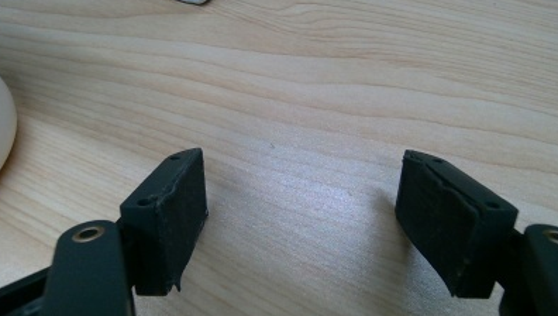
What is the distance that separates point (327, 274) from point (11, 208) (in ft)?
0.36

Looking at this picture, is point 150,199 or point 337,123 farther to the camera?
point 337,123

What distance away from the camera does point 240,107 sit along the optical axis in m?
0.13

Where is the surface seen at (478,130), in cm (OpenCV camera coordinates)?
(8.1, -1.1, 12.4)

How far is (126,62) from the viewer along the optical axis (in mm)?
139

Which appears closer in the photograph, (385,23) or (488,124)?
(488,124)

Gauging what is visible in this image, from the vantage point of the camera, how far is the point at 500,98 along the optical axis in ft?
0.43

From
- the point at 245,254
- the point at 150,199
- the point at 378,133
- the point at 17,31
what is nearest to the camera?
the point at 150,199

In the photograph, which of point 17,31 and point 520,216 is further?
point 17,31

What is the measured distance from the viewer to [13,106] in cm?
11.7

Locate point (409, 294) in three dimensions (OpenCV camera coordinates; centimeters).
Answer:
(4.0, 4.2, 9.3)

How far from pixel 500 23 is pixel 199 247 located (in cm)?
17.9

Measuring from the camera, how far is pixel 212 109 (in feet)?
0.41

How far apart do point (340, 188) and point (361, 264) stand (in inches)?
1.05

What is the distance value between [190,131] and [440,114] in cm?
10.2

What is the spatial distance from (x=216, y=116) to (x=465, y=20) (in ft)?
0.45

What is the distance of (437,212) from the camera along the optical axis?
7.4 centimetres

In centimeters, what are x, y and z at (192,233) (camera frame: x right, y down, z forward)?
(-2.3, 2.0, 7.9)

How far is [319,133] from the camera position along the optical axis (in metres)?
0.12

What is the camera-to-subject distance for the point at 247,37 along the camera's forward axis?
0.15 metres

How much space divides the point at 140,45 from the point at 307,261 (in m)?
0.12

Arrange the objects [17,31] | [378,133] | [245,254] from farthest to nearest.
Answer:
[17,31], [378,133], [245,254]

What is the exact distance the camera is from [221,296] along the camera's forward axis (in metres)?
0.09
